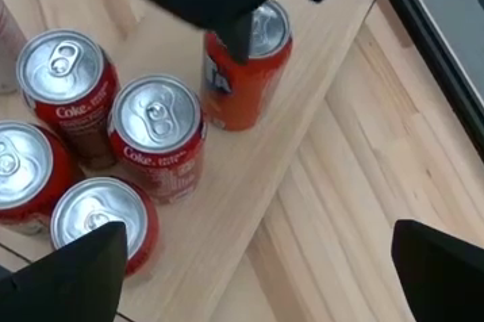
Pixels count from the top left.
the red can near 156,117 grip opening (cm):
6.0
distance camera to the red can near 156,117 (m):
0.278
